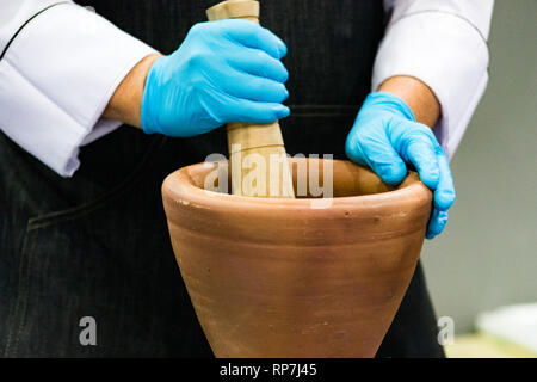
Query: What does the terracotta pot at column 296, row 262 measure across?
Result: In reality, the terracotta pot at column 296, row 262 is 7.3 inches wide.
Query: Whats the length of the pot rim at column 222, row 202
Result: Lengthwise, the pot rim at column 222, row 202 comes in at around 8.3 inches.
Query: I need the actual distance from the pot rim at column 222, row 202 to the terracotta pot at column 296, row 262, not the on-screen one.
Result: The real-world distance between the pot rim at column 222, row 202 and the terracotta pot at column 296, row 262 is approximately 2.9 inches.
